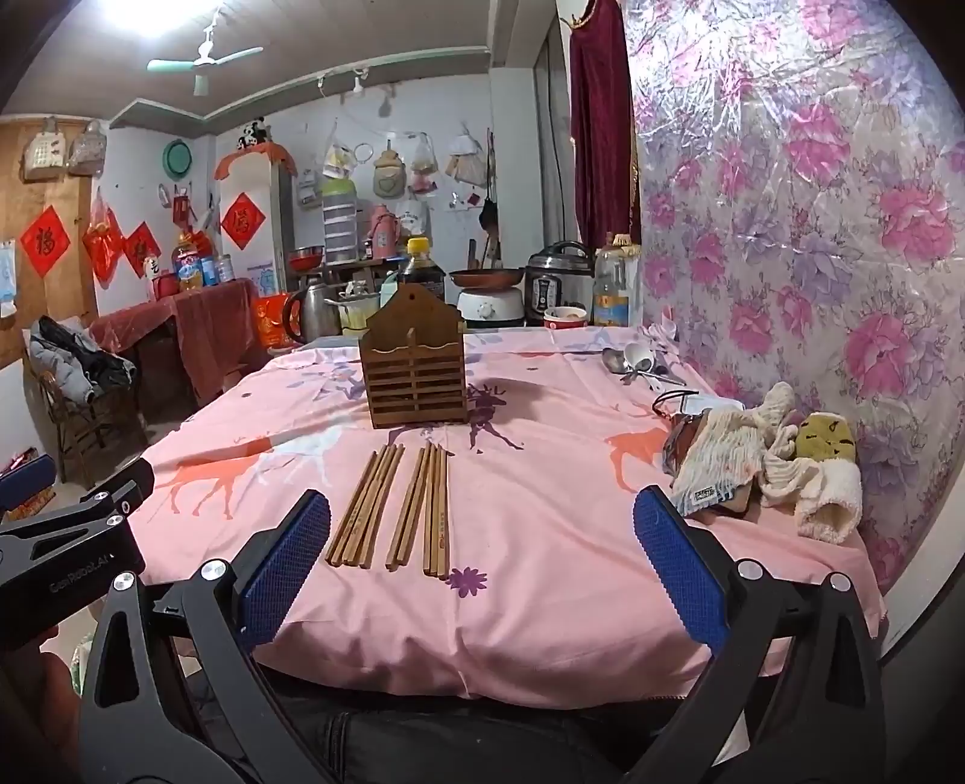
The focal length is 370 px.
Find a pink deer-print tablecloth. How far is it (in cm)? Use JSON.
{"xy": [543, 483], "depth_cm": 38.4}
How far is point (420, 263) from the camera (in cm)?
54.4
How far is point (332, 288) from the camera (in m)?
1.25
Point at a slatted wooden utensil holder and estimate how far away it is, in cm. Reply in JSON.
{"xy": [415, 368], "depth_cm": 50.6}
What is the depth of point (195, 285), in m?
1.53
